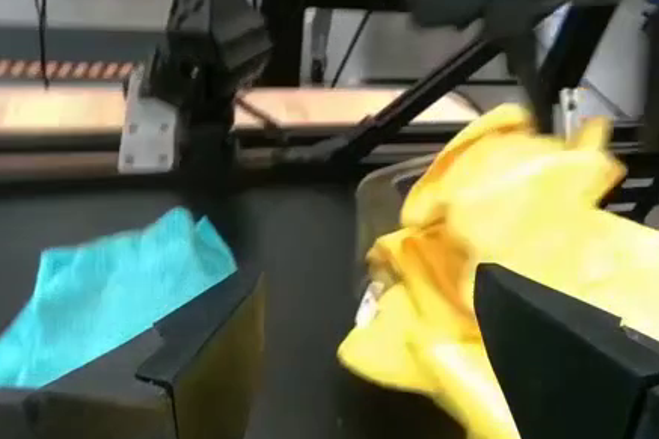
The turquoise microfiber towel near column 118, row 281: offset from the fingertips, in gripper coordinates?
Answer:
156 mm to the left, 105 mm down, 202 mm forward
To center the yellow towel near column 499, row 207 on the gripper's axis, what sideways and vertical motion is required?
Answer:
82 mm to the right, 33 mm down
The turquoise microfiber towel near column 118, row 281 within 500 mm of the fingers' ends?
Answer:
yep
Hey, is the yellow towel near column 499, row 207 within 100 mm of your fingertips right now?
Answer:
nope
